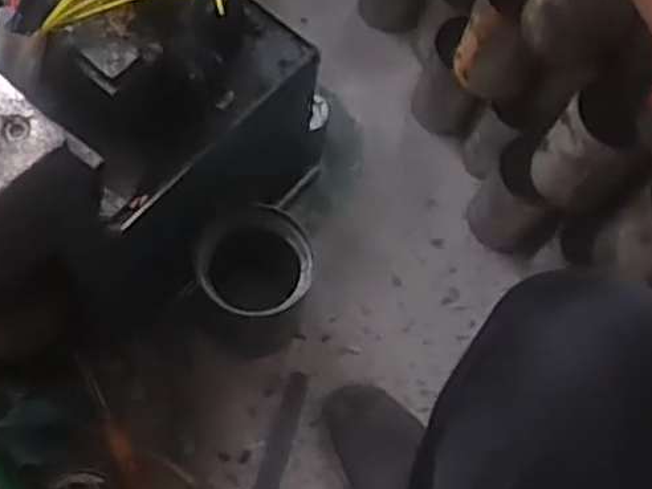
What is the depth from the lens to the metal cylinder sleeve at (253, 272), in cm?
89.0
